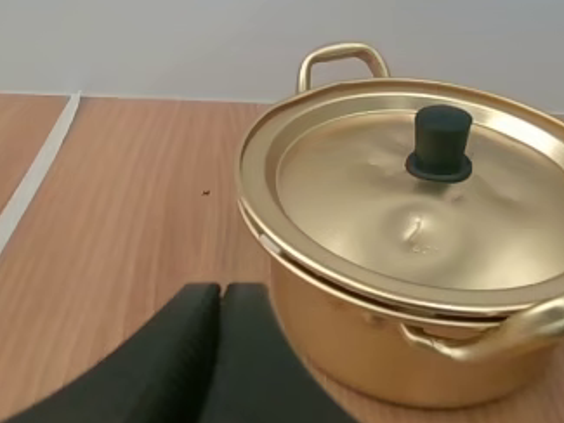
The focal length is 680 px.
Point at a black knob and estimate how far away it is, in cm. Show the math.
Location: (441, 162)
Edge pixels: (439, 106), (439, 181)
Size in the image = 181 - 106 = 75 px
Actual size: about 3.1 cm
Depth = focal length * actual size / size in the image = 680 * 3.1 / 75 = 28.1 cm
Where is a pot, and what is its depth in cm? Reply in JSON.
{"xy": [448, 233], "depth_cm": 25.5}
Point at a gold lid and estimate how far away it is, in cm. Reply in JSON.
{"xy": [545, 222], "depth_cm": 26.4}
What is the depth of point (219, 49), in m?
0.478
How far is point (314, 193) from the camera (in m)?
0.278
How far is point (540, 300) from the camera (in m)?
0.208
